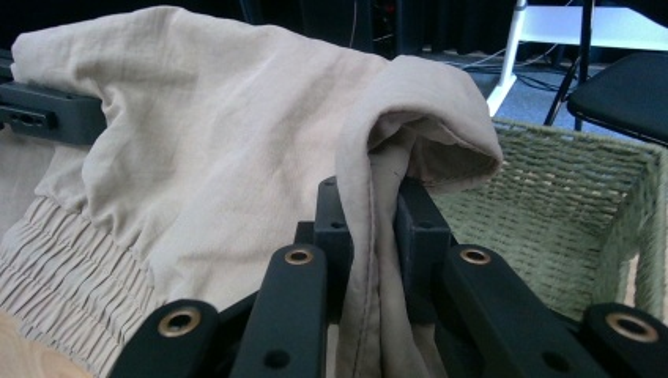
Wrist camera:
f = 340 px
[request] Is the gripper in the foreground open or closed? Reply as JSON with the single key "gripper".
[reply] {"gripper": "closed"}
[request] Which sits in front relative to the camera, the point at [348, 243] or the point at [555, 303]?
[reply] The closer one is the point at [348, 243].
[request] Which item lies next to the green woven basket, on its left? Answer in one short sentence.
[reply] A beige garment lies next to the basket, on its left.
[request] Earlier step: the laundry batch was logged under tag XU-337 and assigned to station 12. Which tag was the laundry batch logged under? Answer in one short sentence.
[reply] The laundry batch was logged under tag XU-337.
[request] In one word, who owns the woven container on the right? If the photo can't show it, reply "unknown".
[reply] unknown
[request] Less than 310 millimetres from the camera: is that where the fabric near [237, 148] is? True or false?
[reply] True.
